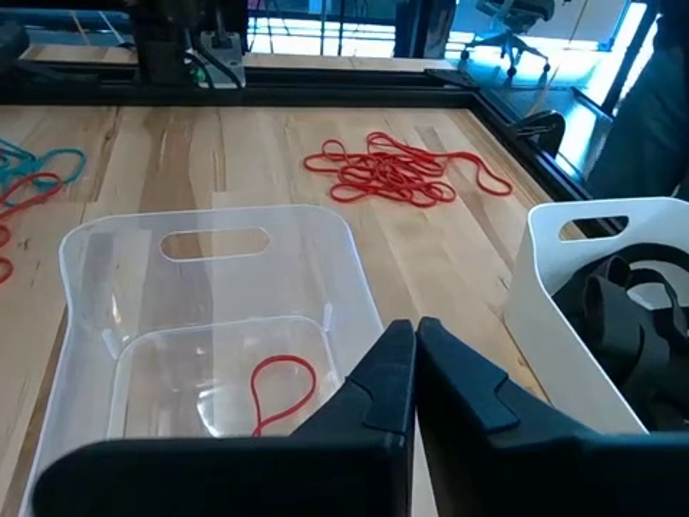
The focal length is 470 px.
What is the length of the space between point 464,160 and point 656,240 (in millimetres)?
218

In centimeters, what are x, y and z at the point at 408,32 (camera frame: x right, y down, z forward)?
(39.2, -137.7, 280.9)

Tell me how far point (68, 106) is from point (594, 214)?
513mm

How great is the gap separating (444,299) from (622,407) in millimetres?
142

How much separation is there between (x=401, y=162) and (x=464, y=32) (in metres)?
3.485

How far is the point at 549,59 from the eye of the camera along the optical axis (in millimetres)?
3433

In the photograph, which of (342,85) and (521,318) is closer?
(521,318)

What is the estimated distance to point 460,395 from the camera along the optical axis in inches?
2.63

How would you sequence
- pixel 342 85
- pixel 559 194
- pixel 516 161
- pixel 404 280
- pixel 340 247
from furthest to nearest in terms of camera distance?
pixel 342 85
pixel 516 161
pixel 559 194
pixel 404 280
pixel 340 247

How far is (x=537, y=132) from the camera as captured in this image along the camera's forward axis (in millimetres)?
514

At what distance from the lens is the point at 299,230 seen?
272mm

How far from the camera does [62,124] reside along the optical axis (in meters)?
0.471

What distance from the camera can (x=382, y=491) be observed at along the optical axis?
1.36 inches

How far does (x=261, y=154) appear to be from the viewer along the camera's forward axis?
0.461 m

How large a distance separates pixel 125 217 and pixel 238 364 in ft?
0.332

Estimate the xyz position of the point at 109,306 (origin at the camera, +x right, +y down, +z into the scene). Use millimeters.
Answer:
(-132, 27, 270)

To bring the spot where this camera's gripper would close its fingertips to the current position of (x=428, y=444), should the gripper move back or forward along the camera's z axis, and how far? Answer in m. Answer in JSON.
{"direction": "back", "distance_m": 0.023}

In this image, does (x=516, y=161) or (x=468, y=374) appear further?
(x=516, y=161)

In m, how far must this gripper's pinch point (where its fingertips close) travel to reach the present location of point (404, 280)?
0.235

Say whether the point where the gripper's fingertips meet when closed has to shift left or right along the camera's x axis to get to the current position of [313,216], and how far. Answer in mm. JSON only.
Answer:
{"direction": "left", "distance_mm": 35}

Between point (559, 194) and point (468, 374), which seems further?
point (559, 194)

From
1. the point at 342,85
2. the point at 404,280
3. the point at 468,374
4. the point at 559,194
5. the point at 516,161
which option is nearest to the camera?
the point at 468,374

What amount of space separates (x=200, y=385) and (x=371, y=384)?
0.710 ft

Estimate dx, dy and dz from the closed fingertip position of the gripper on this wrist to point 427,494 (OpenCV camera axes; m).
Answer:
(0.023, 0.097, 0.117)

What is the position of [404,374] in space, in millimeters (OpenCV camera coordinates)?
(10, 18, 73)

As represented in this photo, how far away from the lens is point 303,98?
550 mm

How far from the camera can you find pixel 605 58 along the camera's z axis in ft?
11.378
